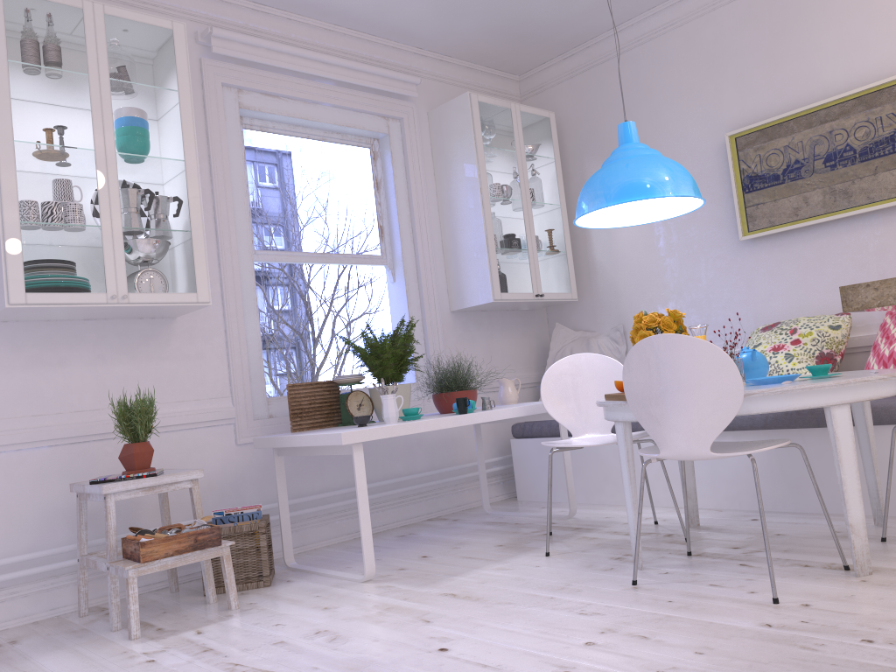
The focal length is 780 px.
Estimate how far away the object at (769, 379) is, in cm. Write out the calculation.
Endpoints: (745, 381), (799, 376)
Physical size ≈ 20.3 cm
Size in pixels = sqrt((799 - 745)^2 + (381 - 376)^2) = 54 px
Distance = focal length * physical size / size in pixels = 780 * 20.3 / 54 = 293.2 cm
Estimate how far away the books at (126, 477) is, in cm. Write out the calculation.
Endpoints: (88, 481), (163, 469)
Physical size ≈ 30.0 cm
Size in pixels = sqrt((163 - 88)^2 + (481 - 469)^2) = 76 px
Distance = focal length * physical size / size in pixels = 780 * 30.0 / 76 = 307.9 cm
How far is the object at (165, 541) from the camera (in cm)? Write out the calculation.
Endpoints: (121, 546), (221, 536)
Physical size ≈ 37.8 cm
Size in pixels = sqrt((221 - 121)^2 + (546 - 536)^2) = 100 px
Distance = focal length * physical size / size in pixels = 780 * 37.8 / 100 = 294.8 cm
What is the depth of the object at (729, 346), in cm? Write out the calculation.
Endpoints: (714, 330), (743, 382)
Physical size ≈ 23.8 cm
Size in pixels = sqrt((743 - 714)^2 + (382 - 330)^2) = 60 px
Distance = focal length * physical size / size in pixels = 780 * 23.8 / 60 = 309.4 cm
